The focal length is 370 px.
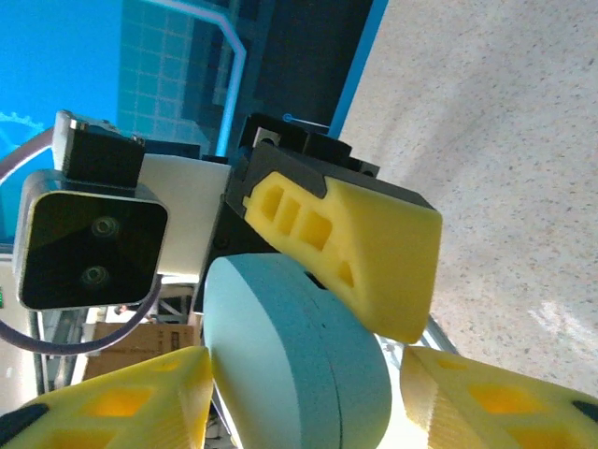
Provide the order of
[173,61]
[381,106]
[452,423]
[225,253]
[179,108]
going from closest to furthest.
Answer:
1. [452,423]
2. [225,253]
3. [381,106]
4. [173,61]
5. [179,108]

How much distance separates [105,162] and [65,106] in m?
0.65

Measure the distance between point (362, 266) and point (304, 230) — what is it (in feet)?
0.07

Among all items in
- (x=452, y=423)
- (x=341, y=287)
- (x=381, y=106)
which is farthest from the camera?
(x=381, y=106)

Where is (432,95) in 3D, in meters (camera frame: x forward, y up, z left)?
(0.483, 0.176, -0.175)

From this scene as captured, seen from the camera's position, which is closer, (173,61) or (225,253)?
(225,253)

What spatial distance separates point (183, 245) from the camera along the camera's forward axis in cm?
15.3

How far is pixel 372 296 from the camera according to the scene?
3.07 inches

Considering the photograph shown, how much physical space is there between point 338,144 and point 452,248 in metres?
0.33

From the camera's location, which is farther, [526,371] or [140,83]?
[140,83]

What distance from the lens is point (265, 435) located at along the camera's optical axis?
0.244 feet

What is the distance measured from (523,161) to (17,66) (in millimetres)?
739

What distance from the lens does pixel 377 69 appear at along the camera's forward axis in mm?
615

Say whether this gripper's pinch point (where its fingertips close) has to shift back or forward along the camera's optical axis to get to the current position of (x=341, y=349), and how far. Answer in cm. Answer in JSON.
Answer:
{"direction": "back", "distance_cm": 2.1}

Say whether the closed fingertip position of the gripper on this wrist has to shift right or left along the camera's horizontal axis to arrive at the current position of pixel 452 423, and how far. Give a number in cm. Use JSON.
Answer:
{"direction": "right", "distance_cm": 2.5}

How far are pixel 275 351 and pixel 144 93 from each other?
0.70 metres

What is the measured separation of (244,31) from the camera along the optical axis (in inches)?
25.40

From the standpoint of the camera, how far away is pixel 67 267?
0.12 metres

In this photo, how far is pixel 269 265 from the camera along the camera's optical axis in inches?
3.42

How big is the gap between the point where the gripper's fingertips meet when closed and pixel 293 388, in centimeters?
2.8

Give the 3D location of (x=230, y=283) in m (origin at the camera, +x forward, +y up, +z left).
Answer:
(0.086, -0.013, 0.016)

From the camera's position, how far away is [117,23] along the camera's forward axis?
59.0 centimetres

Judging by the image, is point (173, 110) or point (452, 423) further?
point (173, 110)

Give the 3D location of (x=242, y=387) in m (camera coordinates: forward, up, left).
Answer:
(0.083, -0.036, 0.013)

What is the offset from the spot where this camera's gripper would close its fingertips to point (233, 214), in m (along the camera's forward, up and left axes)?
(0.057, 0.040, 0.029)

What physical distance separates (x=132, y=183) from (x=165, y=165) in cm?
1.8

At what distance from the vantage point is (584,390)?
0.29 metres
